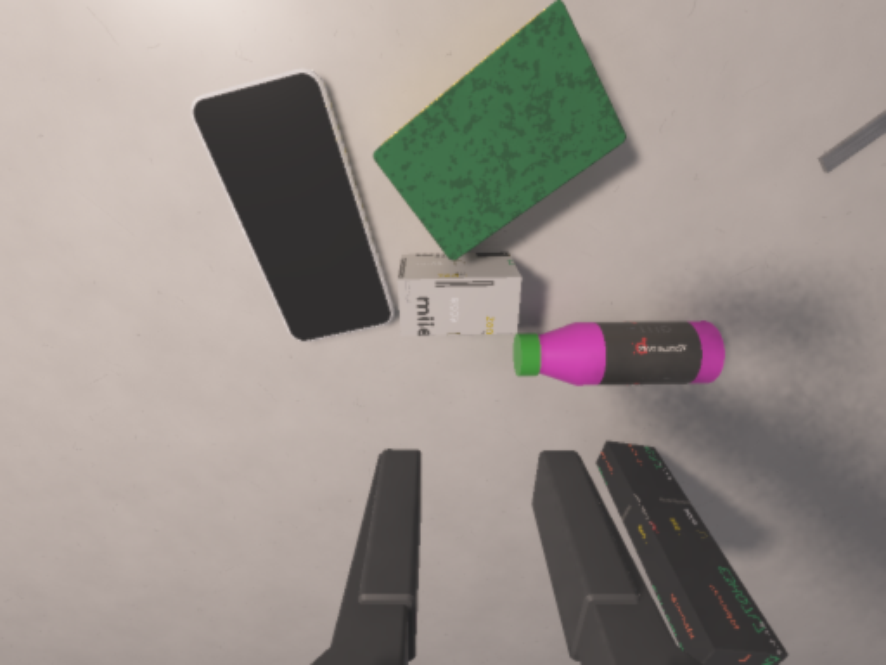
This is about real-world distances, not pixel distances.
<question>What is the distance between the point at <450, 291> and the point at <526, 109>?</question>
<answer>10.1 cm</answer>
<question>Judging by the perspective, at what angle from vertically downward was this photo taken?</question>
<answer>28 degrees</answer>
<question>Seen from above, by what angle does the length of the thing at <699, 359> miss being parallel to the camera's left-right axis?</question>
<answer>0 degrees</answer>
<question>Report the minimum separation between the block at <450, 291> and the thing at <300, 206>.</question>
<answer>0.7 cm</answer>
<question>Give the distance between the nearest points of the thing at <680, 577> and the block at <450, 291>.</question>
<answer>16.1 cm</answer>
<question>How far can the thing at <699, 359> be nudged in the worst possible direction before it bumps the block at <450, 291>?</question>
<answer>1.6 cm</answer>
